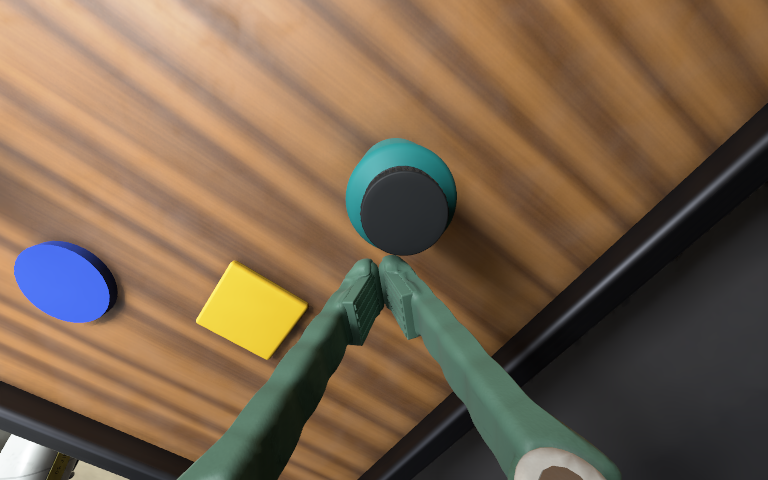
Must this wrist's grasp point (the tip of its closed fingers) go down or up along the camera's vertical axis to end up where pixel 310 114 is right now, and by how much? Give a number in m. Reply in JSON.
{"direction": "up", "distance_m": 0.131}

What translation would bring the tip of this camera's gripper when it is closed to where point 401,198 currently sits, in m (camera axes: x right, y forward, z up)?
(0.010, -0.035, 0.044)

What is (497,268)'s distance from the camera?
0.300 m

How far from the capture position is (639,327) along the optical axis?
0.458m

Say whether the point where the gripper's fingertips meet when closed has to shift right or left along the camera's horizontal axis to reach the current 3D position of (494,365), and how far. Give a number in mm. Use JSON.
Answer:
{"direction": "right", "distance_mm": 35}

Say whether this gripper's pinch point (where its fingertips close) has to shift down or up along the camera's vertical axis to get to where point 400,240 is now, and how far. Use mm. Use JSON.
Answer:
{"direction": "up", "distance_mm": 24}

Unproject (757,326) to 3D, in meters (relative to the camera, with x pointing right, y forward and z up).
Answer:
(0.451, 0.352, -0.104)

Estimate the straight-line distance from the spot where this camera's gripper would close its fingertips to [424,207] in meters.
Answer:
0.056

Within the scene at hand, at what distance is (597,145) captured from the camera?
257mm

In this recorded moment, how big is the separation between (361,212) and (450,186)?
0.181ft

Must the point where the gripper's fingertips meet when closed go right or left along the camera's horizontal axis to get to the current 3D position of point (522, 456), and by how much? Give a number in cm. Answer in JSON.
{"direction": "right", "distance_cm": 3.1}

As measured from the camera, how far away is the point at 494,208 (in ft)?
0.910

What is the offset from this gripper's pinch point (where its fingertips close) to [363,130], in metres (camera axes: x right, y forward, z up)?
(-0.016, 0.078, 0.119)

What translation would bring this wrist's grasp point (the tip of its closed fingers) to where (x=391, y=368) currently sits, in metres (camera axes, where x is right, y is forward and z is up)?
(0.010, 0.171, -0.128)

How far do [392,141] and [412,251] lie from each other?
78mm

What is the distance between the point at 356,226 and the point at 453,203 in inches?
2.28

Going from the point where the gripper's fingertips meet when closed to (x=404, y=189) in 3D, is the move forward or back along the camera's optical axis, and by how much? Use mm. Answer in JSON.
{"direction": "back", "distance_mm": 36}

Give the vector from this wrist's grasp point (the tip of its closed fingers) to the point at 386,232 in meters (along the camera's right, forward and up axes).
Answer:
(0.003, -0.028, 0.028)

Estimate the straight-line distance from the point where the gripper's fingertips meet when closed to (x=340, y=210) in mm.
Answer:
122

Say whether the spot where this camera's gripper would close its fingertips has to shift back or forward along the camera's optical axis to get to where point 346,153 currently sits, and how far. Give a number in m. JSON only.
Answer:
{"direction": "forward", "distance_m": 0.085}
